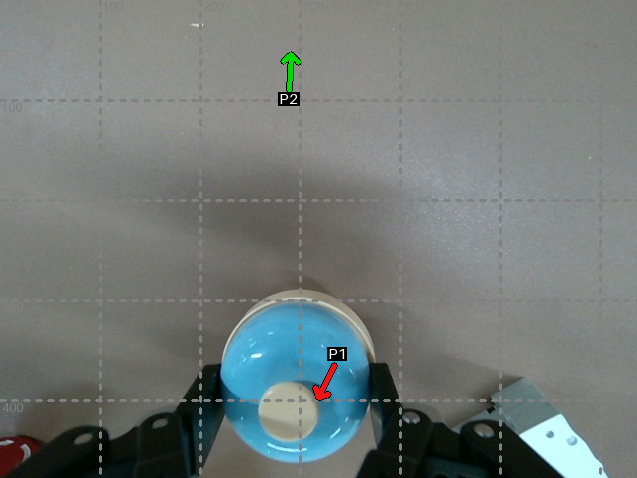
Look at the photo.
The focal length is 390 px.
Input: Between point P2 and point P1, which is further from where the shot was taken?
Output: point P2
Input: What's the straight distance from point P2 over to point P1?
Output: 15.6 cm
